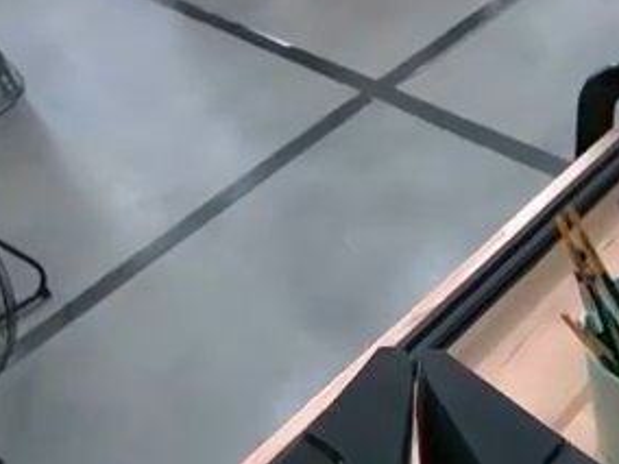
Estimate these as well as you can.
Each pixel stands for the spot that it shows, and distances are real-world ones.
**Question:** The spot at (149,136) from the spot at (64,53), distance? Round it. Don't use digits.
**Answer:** Three feet

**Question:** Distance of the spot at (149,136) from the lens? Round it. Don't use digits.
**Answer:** Eight feet

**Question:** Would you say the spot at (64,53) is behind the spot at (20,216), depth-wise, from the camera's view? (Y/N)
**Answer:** Y

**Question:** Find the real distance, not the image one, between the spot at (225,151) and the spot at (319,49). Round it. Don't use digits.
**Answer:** Two feet

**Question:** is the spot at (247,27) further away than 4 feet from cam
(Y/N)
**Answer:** Y

